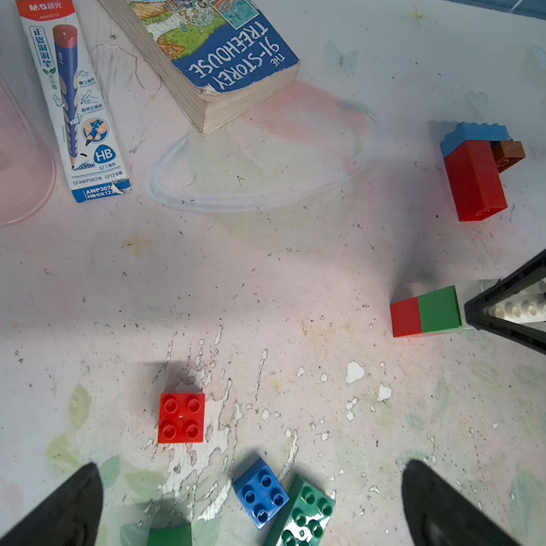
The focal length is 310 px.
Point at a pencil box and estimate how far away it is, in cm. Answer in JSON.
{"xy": [76, 103], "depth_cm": 27.2}
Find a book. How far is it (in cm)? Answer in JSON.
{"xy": [217, 56], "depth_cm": 29.3}
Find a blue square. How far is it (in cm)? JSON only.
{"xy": [261, 493], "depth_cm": 24.0}
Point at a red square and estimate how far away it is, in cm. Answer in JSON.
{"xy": [181, 418], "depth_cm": 21.8}
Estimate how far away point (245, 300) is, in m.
0.284
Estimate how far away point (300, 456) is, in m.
0.268
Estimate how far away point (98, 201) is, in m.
0.274
